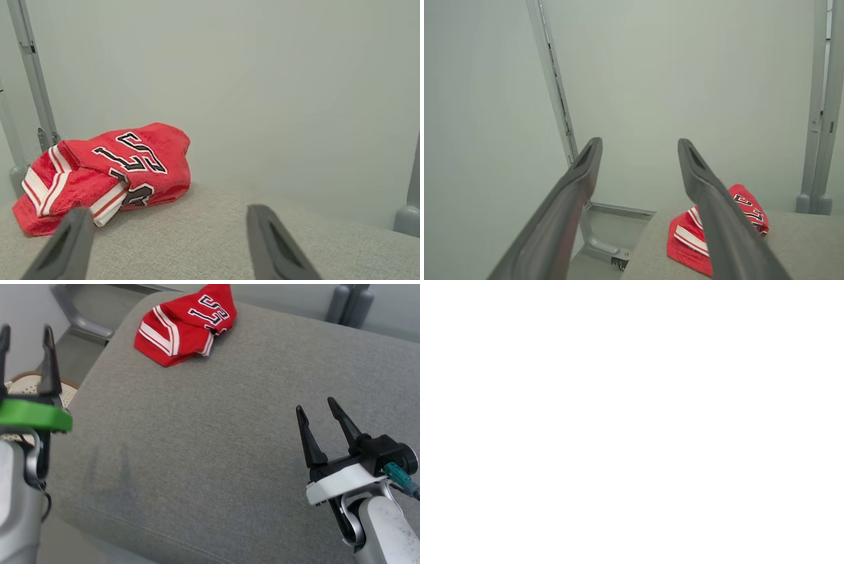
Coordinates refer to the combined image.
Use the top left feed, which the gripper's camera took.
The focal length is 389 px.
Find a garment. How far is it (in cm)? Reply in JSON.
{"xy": [105, 176], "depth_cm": 40.5}
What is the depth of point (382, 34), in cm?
53.8
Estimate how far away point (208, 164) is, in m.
0.853
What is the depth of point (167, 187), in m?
0.427
